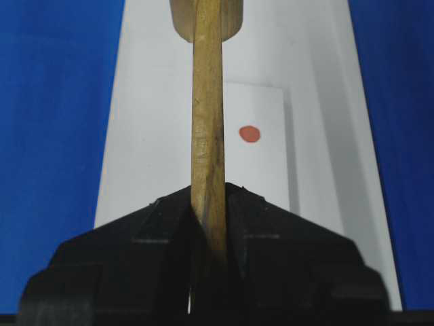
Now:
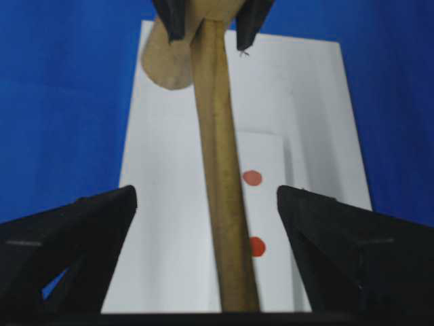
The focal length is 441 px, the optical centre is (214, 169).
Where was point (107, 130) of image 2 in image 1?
[92, 83]
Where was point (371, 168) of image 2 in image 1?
[378, 124]
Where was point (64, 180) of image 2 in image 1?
[45, 138]
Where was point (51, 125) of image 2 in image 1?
[31, 78]
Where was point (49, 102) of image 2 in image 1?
[28, 53]
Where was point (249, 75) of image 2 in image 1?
[246, 23]
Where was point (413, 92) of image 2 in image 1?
[425, 42]
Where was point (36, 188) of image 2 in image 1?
[16, 147]
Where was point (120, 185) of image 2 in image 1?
[107, 143]
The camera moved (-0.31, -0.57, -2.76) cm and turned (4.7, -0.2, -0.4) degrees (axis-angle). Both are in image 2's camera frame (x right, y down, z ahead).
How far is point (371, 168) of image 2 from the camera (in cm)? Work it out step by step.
Match in image 1: (378, 124)
Lens distortion: small
Corrected for the turn = (378, 124) rotated by (-4.7, 0.2, 0.4) degrees = (379, 161)
Disparity in x = 379 - 371 = 8 px, too small to triangulate
Depth ≈ 40.9 cm
